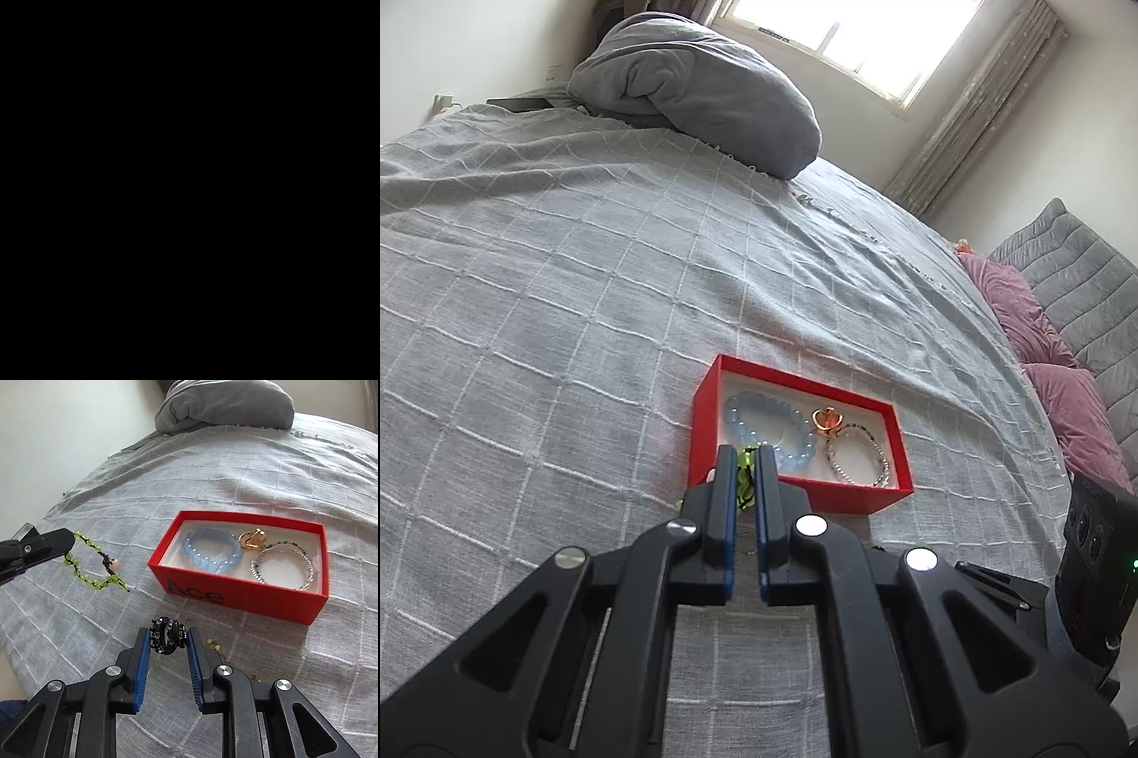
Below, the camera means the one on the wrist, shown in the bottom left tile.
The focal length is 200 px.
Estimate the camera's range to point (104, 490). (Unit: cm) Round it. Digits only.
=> 51
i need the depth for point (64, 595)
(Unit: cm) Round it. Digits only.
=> 29
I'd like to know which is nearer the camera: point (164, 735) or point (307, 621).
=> point (164, 735)
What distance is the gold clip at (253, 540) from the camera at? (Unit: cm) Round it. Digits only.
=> 20
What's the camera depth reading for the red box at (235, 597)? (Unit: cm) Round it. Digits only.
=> 19
